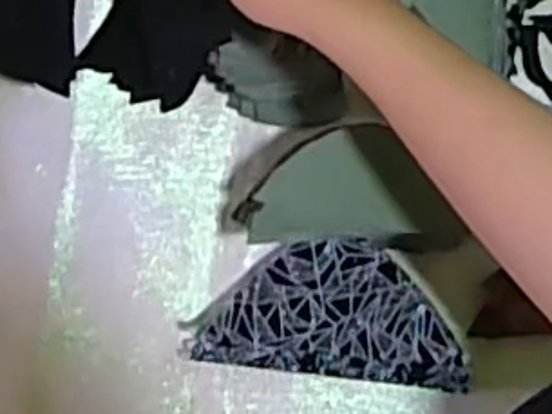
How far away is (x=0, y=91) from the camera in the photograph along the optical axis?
1.943 feet

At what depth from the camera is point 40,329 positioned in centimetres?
58.3

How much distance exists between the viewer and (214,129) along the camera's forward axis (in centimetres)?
60.2

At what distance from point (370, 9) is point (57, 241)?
0.242 meters

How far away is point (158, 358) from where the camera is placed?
0.589m

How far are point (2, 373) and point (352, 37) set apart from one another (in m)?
0.283

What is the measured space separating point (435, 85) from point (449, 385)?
0.667 feet

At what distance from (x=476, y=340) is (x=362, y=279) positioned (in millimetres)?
80

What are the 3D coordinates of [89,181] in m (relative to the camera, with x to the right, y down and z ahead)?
(-0.108, -0.015, 0.592)

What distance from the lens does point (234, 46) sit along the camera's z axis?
1.793ft

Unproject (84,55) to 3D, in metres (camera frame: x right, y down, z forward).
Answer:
(-0.112, -0.089, 0.601)

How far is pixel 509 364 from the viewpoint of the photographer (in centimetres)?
58.3

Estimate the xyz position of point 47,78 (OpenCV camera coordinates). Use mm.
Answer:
(-130, -73, 584)

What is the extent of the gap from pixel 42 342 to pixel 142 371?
2.31 inches

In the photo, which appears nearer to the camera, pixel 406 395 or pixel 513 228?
pixel 513 228

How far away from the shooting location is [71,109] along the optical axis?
1.949 feet

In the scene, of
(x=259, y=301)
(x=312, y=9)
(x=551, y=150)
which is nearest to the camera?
(x=551, y=150)

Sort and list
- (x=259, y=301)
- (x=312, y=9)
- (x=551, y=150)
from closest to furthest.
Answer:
(x=551, y=150) → (x=312, y=9) → (x=259, y=301)

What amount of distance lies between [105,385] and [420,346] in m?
0.182

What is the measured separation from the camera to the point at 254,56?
1.792ft

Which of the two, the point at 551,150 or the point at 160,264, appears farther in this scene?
the point at 160,264

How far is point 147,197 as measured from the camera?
595mm
